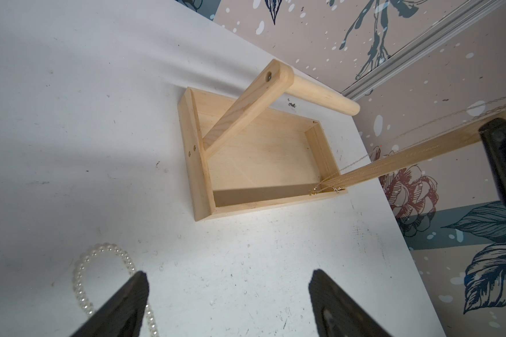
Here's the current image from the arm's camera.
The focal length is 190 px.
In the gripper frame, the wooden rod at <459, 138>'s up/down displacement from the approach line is 0.011 meters up.
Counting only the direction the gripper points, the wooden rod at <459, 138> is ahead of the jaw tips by 0.166 meters.
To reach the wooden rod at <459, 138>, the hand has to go right.
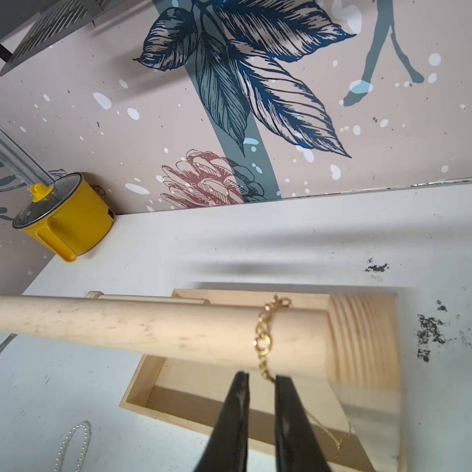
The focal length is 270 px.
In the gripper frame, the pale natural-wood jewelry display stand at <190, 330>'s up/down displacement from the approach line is 0.024 meters up.
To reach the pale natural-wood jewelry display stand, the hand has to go left.
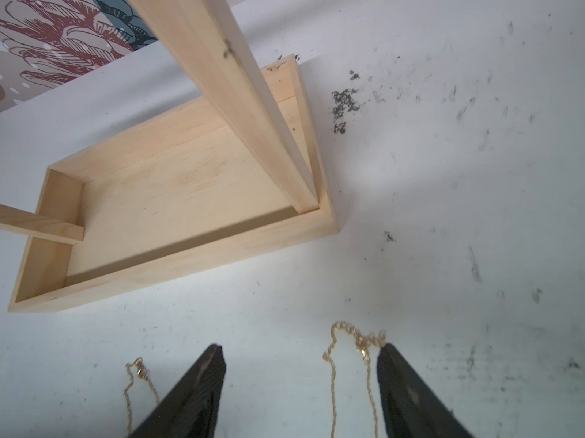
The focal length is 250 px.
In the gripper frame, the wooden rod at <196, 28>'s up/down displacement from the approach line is 0.100 meters up.
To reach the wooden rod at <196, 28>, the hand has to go left.
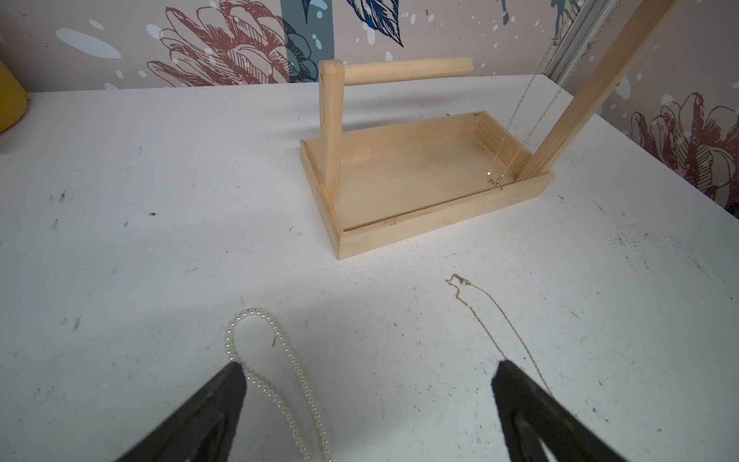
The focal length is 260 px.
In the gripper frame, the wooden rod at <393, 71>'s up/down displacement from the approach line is 0.098 meters up.
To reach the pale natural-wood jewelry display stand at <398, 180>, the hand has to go right.
